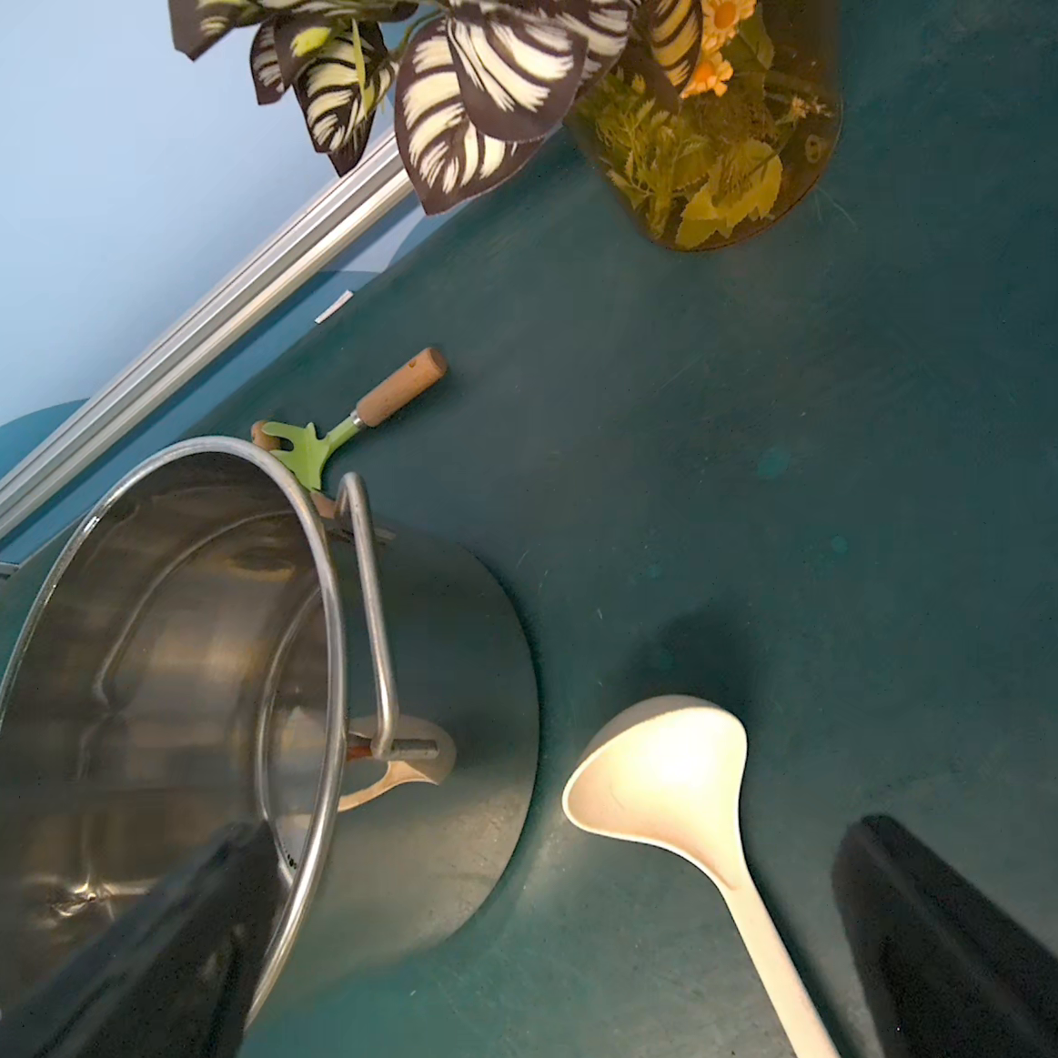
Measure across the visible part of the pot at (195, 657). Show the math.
Actual size: about 29.1 cm
Edge pixels: (10, 660), (474, 910)
Size in pixels = sqrt((474 - 10)^2 + (910 - 660)^2) = 527 px
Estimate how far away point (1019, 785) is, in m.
0.254
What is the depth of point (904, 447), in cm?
30.9
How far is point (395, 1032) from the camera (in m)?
0.360
